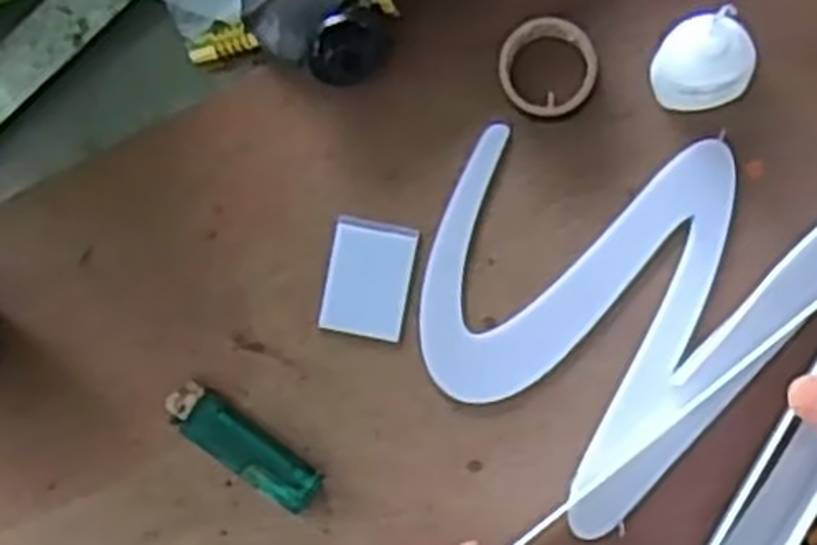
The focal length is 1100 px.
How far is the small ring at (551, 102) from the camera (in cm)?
50.3
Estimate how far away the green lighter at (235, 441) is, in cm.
51.8
